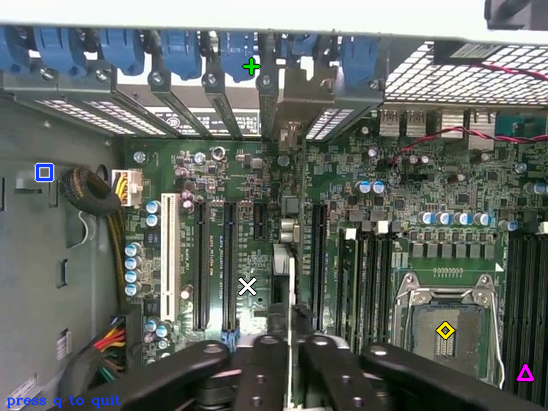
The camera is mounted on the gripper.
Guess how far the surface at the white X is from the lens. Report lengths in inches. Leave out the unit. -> 9.4
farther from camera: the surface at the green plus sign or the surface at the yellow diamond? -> surface at the yellow diamond
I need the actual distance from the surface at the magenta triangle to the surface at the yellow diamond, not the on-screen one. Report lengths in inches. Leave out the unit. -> 2.6
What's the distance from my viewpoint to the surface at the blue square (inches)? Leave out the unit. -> 6.3
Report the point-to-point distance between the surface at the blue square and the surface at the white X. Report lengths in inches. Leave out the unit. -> 5.5
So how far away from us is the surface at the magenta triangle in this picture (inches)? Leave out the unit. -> 9.6
